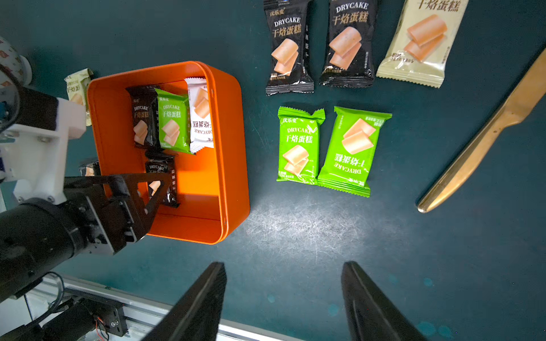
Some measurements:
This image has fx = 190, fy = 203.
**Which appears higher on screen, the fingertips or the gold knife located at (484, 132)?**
In the photo, the gold knife located at (484, 132) appears higher than the fingertips.

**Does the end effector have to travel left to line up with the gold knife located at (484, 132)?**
Nope

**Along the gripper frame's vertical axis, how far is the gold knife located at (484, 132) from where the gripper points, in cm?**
Move the gripper 4 cm up.

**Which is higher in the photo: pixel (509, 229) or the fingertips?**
In the photo, pixel (509, 229) appears higher than the fingertips.

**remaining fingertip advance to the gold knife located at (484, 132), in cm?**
The gold knife located at (484, 132): 10 cm.

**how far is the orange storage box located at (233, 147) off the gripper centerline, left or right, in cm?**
It comes to 5 cm to the left.

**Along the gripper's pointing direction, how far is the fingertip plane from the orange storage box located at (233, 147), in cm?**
Still 15 cm.

